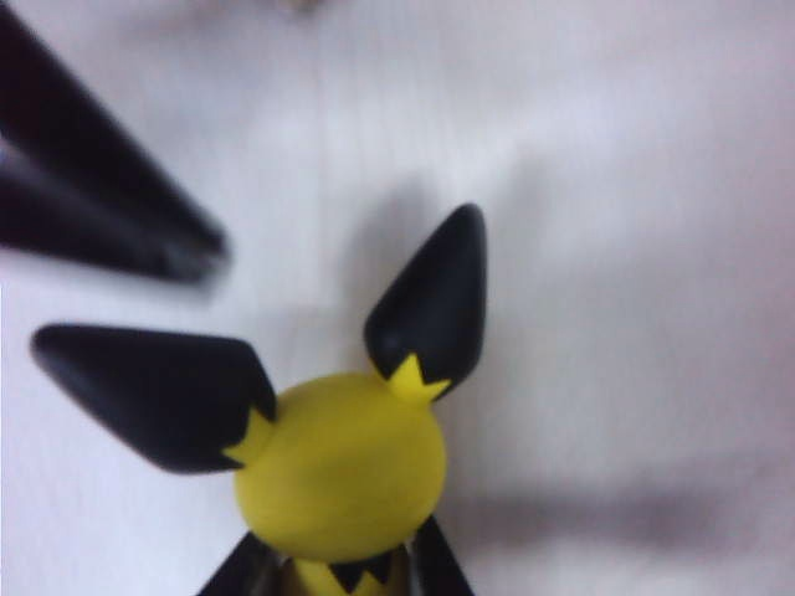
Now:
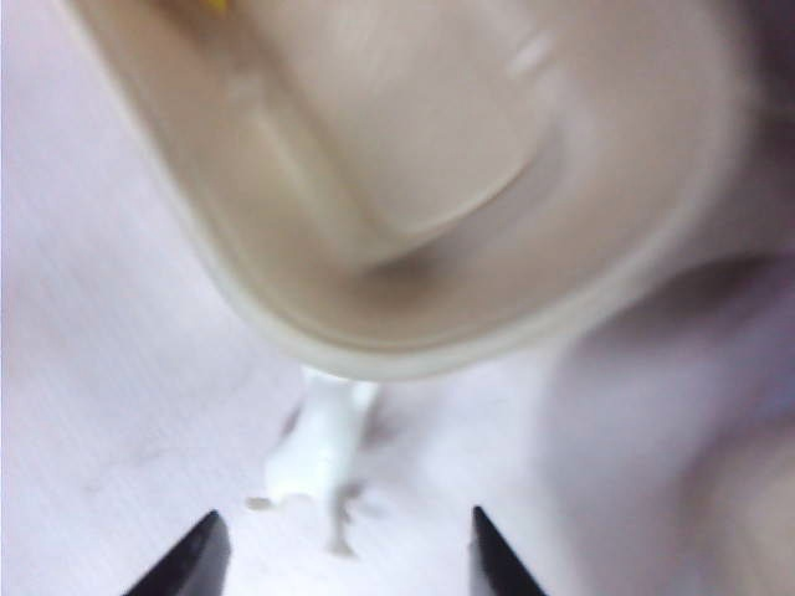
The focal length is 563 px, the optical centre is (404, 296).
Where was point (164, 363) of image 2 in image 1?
out of view
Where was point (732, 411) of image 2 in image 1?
out of view
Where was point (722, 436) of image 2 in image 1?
out of view
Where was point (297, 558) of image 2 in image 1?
out of view
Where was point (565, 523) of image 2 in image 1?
out of view
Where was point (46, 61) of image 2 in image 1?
out of view
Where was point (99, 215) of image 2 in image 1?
out of view
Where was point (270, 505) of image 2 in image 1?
out of view
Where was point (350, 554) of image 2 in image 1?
out of view
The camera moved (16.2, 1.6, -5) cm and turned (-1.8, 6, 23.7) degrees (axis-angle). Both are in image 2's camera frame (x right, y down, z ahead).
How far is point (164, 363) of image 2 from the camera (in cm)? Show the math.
Match in image 1: out of view, so can't triangulate
Estimated depth ≈ 15.6 cm
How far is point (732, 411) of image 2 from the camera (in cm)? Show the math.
Match in image 1: out of view, so can't triangulate
Estimated depth ≈ 14.6 cm
